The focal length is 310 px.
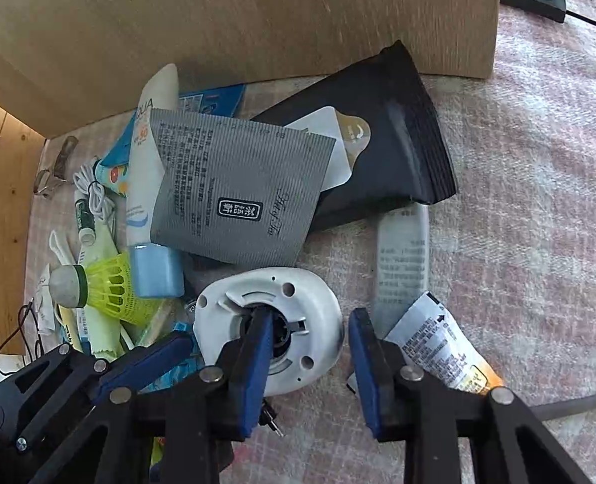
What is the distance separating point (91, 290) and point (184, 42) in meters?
0.16

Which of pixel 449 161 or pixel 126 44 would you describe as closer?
pixel 449 161

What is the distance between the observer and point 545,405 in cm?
9.7

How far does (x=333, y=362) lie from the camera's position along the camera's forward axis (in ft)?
0.36

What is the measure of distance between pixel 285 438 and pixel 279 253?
0.11 metres

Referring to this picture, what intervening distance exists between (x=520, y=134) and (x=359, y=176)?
8.7 cm

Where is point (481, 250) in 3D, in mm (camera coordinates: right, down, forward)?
(82, 4, 121)

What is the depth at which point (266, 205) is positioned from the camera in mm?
126

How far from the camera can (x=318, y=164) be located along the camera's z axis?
11.9 cm

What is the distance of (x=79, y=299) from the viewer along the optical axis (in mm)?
145

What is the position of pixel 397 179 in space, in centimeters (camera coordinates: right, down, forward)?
(3.9, -2.4, 11.5)

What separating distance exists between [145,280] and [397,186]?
132 millimetres

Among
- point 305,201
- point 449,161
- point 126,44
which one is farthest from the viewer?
point 126,44

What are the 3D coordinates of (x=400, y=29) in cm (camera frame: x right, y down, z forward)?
(4.6, -9.9, 11.2)

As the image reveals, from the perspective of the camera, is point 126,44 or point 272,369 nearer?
point 272,369

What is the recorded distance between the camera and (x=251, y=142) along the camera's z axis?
0.363ft

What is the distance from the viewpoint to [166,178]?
11.7cm

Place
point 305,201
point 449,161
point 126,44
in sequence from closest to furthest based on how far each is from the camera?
point 449,161 → point 305,201 → point 126,44

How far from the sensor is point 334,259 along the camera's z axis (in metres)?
0.15

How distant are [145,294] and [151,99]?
0.11 metres

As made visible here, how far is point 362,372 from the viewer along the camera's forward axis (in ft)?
0.29

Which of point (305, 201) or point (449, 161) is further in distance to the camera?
point (305, 201)

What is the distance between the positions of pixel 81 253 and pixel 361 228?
246 mm
